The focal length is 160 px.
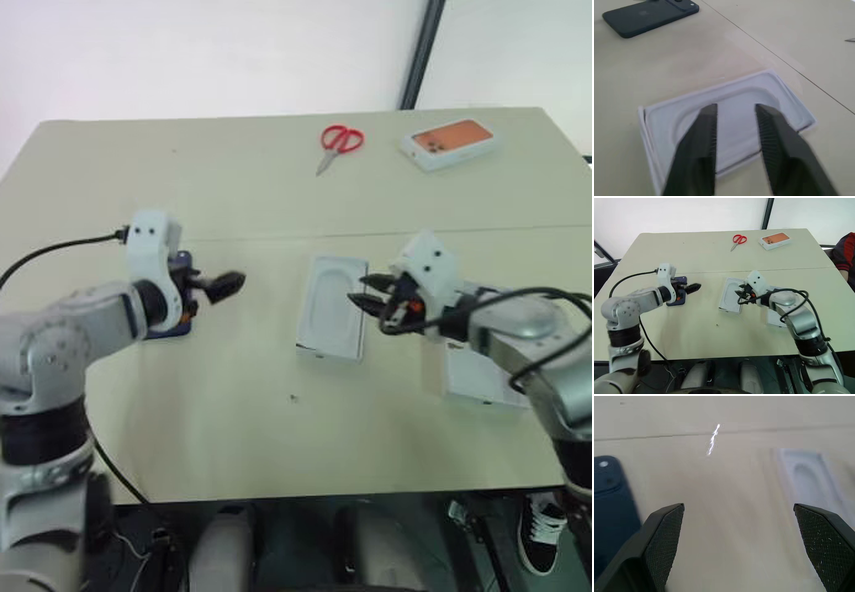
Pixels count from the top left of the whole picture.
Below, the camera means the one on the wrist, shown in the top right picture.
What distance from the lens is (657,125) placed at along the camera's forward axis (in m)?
0.14

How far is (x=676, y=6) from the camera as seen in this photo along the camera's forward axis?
12.44 inches

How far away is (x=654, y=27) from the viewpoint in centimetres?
28.3

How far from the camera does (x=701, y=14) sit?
32.9 cm

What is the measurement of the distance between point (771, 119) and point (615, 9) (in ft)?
1.24

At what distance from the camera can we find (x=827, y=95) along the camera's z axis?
22.2 centimetres

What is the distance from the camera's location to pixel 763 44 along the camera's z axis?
287mm

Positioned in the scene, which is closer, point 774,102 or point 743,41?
point 774,102

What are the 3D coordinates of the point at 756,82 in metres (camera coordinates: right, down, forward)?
(0.042, -0.019, 0.200)

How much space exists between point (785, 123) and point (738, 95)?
0.11m

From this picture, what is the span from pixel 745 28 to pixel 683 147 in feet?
0.99

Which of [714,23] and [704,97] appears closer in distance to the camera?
[704,97]

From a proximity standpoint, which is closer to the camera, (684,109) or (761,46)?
(684,109)

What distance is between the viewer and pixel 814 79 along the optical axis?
0.787 ft

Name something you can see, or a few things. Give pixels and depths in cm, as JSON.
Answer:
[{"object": "phone", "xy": [646, 17], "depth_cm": 28.5}]

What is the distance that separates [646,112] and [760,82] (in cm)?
13.2

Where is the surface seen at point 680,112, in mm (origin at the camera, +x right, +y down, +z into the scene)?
(-41, 15, 157)

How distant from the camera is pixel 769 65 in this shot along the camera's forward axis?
250mm
